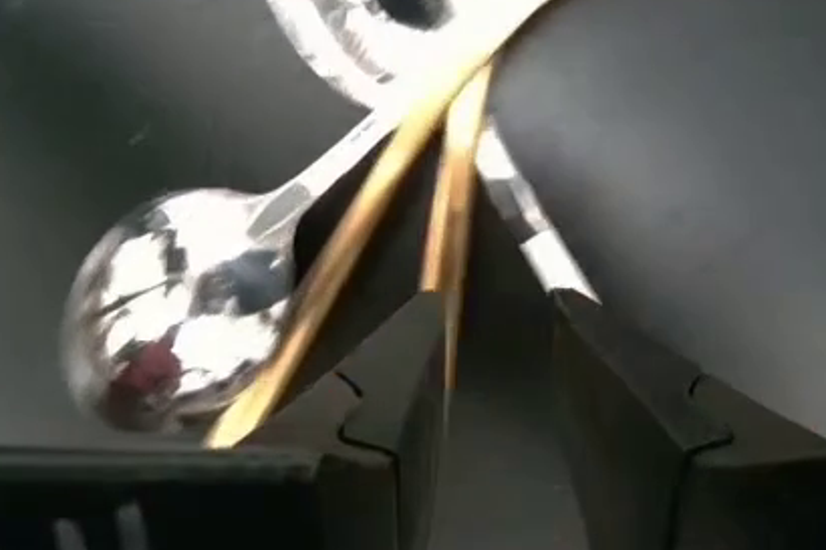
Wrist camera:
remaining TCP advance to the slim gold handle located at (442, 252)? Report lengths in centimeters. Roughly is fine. 2cm
